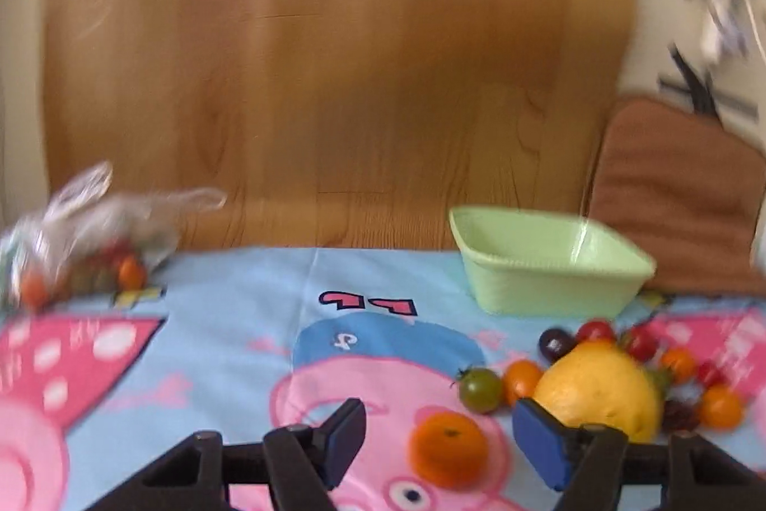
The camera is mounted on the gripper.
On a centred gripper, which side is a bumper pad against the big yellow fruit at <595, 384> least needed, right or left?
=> left
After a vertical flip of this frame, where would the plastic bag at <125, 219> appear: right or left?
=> left
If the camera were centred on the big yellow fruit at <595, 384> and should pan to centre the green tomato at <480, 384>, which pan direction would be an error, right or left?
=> right
